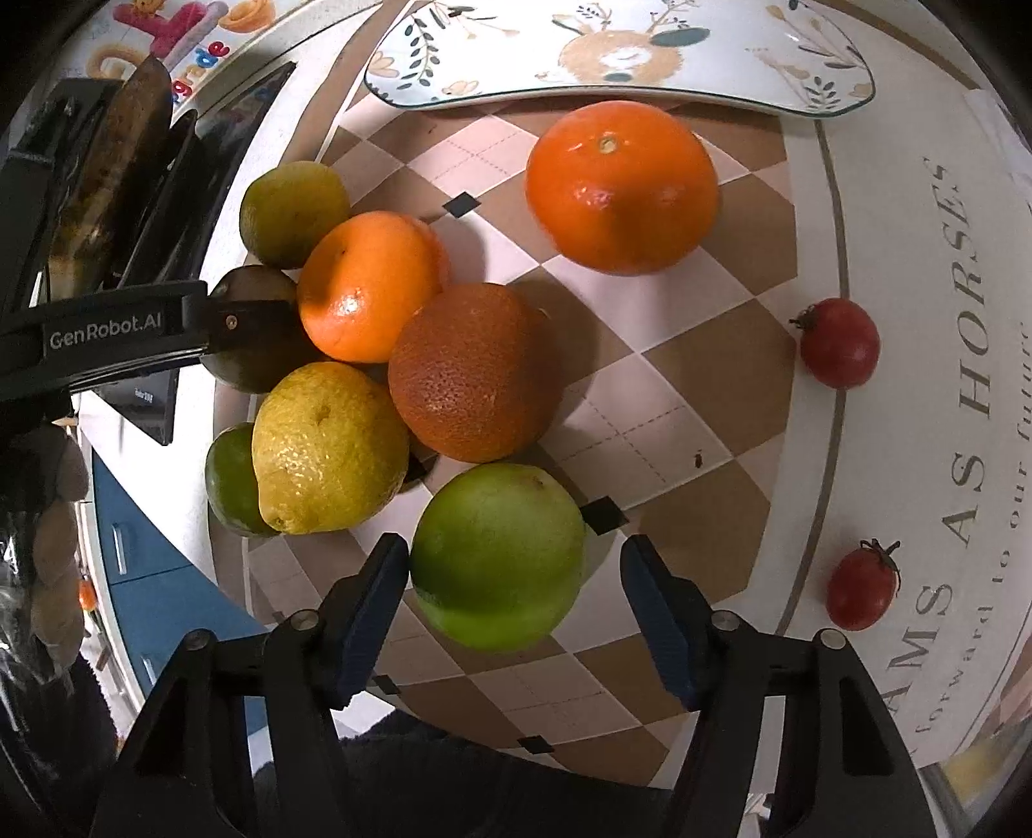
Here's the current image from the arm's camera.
To reach the small red tomato located at 840,347 from the image centre, should the gripper move away from or towards the image's left edge? Return JSON.
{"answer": "away from"}
Interpolating halfway from the small red tomato located at 840,347 toward the green fruit located at 496,565, is the new point to the left or right of where you started? Return JSON.
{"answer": "left"}
After applying np.flipud to the image, which would appear lower, the small red tomato located at 840,347 or the green fruit located at 496,565? Return JSON.
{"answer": "the small red tomato"}
After applying np.flipud to the image, which would appear lower, the small red tomato located at 840,347 or the green fruit located at 496,565? Return JSON.
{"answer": "the small red tomato"}
